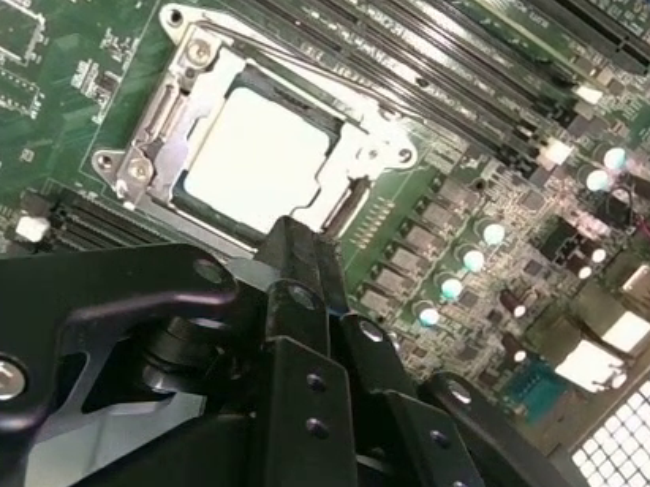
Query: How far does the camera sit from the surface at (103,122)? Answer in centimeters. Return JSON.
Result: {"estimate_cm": 22.0}
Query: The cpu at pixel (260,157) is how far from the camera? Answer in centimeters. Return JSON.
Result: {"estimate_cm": 22.4}
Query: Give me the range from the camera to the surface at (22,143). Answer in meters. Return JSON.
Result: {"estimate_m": 0.219}
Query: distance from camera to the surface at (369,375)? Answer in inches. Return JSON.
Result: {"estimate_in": 4.3}
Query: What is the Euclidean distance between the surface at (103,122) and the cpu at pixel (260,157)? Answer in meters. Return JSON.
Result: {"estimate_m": 0.058}
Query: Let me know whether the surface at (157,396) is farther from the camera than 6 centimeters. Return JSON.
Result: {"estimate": true}
